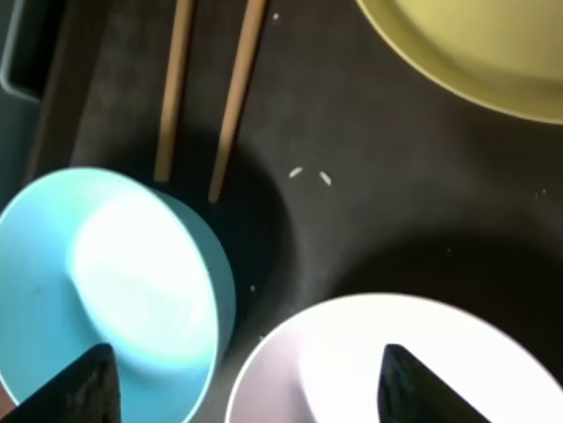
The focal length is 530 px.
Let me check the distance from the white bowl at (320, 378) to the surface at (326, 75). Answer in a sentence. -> From the white bowl at (320, 378) to the surface at (326, 75) it is 0.13 m.
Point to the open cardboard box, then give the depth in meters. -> I can't spot any open cardboard box.
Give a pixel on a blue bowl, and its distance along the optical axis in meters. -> (110, 297), 0.26 m
